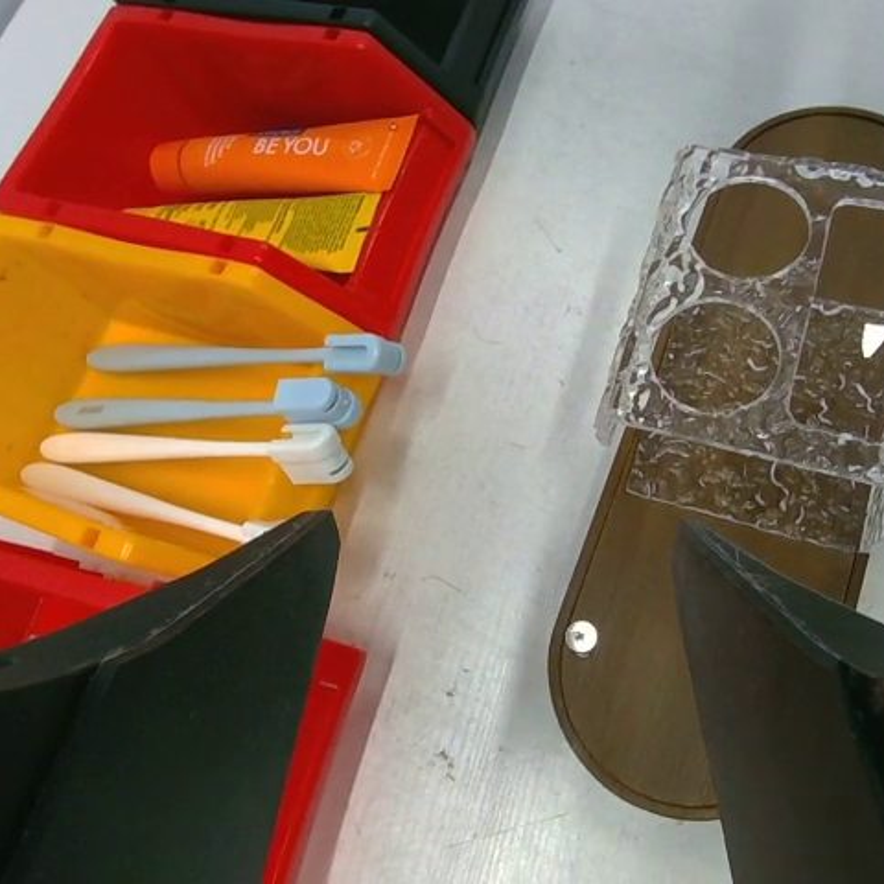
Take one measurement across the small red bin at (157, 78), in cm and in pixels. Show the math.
Real span ≈ 18.6 cm
Edge pixels: (66, 84), (446, 207)
Span in the image = √((446 - 66)² + (207 - 84)²) = 399 px
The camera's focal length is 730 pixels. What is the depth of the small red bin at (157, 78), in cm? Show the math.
Distance from the camera = focal length · real span / span in the image = 730 · 18.6 / 399 = 34.0 cm
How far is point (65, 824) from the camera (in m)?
0.07
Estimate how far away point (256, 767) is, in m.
0.11
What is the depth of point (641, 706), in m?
0.26
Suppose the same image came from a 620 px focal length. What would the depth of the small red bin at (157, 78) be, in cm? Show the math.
Distance from the camera = focal length · real span / span in the image = 620 · 18.6 / 399 = 28.9 cm
